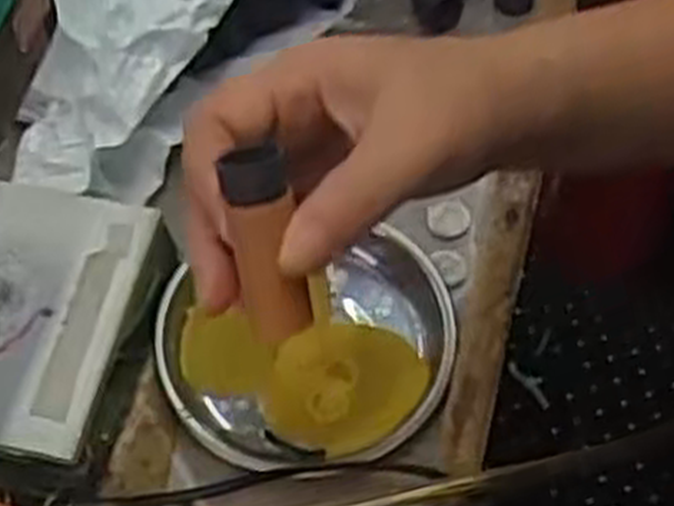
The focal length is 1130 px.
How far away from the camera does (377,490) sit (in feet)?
1.487

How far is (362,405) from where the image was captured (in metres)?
0.495

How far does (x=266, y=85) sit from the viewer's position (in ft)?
1.165

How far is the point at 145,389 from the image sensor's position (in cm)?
50.5

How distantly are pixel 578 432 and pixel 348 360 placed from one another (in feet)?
0.490

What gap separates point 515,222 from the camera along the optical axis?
51.4 cm

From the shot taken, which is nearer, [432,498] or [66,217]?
[432,498]

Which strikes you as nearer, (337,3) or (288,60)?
(288,60)

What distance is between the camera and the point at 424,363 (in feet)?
1.662

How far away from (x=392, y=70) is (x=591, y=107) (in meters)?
0.080

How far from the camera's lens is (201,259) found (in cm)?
35.6

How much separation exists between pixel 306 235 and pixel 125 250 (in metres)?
0.173

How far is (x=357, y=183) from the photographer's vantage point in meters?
0.340

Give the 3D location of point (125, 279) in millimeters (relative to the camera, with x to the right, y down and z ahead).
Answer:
(-90, 11, 479)

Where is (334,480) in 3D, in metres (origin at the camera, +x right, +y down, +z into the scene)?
(-0.001, 0.093, 0.460)

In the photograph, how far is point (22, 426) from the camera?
1.463 ft

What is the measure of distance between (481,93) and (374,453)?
0.174 meters

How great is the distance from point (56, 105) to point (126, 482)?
19.4cm

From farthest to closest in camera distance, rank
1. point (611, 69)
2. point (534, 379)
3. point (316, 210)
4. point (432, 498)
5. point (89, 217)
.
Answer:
point (534, 379) > point (89, 217) > point (432, 498) > point (611, 69) > point (316, 210)

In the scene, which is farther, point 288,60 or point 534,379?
point 534,379

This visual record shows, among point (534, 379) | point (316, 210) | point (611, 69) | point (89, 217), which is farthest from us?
point (534, 379)

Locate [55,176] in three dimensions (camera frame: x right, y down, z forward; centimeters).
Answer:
(-13.4, -3.6, 53.4)

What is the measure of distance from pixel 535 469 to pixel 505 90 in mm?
159
